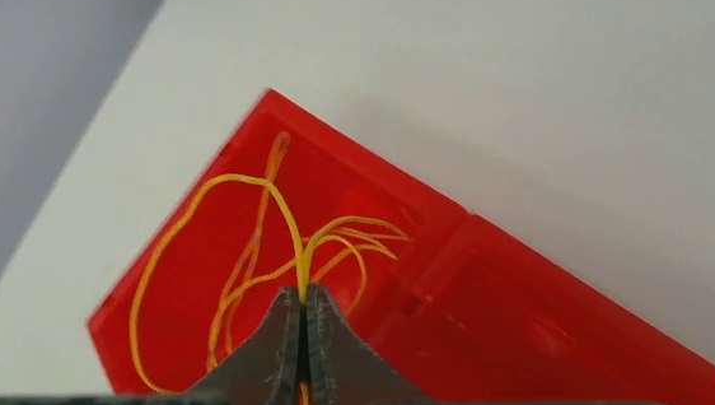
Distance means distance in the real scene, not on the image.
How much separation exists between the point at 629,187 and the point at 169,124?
0.320 metres

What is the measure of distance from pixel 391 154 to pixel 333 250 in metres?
0.060

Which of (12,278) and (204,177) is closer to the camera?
(204,177)

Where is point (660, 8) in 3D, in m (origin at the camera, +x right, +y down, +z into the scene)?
(0.133, -0.085, 0.258)

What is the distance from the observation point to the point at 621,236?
223 millimetres

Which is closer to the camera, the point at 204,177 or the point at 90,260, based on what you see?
the point at 204,177

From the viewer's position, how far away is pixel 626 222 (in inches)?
8.85

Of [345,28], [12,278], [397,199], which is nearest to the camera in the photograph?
[397,199]

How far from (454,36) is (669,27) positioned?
102 millimetres

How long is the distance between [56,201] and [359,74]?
0.976 feet

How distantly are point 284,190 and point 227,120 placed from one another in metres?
0.144

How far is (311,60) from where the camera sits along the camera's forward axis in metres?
0.364

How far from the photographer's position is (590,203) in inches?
9.23

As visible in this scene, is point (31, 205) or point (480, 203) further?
point (31, 205)

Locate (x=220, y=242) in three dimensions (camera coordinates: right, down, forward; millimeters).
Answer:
(-65, 19, 256)

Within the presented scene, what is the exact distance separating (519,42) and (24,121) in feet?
1.448

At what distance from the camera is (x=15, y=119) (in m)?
0.484

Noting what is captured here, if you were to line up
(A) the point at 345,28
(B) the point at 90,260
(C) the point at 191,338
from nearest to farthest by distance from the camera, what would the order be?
(C) the point at 191,338 < (A) the point at 345,28 < (B) the point at 90,260

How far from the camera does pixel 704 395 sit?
12.5 cm

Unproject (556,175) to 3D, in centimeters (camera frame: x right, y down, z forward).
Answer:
(8.6, -1.1, 24.7)

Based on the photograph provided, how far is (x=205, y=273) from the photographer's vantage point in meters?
0.257

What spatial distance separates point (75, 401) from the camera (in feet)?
0.104

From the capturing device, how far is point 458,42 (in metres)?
0.308
